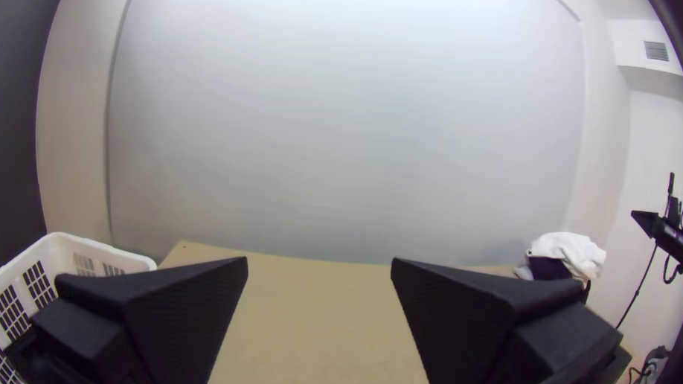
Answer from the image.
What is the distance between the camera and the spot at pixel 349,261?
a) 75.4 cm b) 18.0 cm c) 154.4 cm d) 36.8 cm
a
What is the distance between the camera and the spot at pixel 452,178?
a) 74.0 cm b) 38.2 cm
a
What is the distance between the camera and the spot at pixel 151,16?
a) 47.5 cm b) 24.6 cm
a
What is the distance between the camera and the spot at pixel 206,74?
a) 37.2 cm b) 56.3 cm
b
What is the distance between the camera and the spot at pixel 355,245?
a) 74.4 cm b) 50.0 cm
a
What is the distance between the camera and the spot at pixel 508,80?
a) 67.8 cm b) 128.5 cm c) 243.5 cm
a
